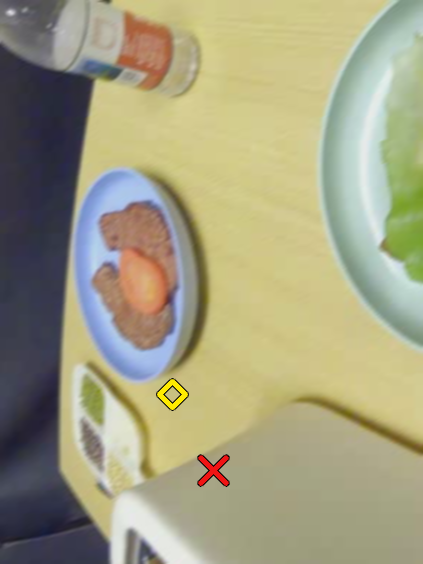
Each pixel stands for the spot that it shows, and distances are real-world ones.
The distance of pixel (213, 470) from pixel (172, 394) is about 23 cm.
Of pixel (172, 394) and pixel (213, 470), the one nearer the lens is pixel (213, 470).
